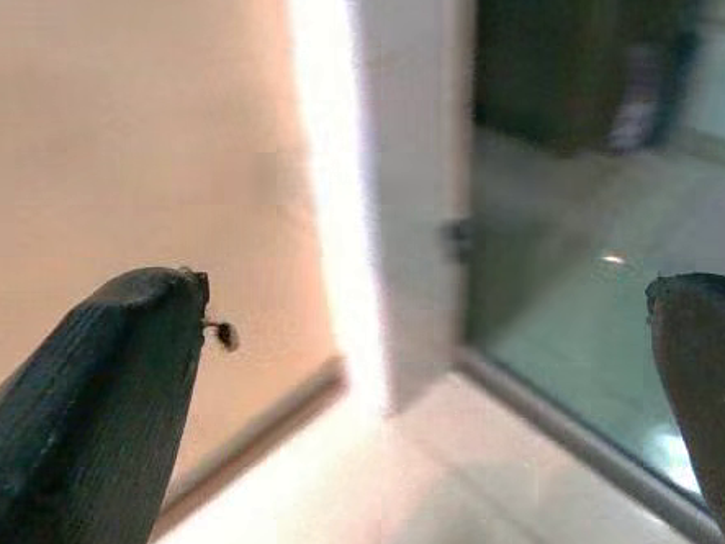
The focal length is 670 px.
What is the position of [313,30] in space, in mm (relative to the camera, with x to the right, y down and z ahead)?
(-43, -214, 580)

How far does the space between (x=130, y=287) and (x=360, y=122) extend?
0.587 m

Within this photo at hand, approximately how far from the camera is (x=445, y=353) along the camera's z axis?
0.942m

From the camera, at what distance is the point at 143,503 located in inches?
3.20

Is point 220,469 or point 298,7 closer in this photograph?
point 298,7

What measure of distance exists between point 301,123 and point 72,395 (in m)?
0.665

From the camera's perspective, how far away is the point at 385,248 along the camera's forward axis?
31.01 inches

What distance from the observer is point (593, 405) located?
84.7 centimetres

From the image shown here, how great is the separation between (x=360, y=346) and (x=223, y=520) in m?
0.271

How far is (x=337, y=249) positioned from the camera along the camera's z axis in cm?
77.5

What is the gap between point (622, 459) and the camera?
0.822 m

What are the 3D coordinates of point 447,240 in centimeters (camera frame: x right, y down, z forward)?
(11.1, -4.2, 85.9)

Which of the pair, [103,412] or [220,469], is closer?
[103,412]

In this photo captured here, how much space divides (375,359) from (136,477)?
2.730 feet

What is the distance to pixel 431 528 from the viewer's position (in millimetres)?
835

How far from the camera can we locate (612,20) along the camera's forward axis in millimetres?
977

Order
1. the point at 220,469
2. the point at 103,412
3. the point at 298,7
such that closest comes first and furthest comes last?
the point at 103,412 < the point at 298,7 < the point at 220,469

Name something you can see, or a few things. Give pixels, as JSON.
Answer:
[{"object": "white post", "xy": [391, 84]}]
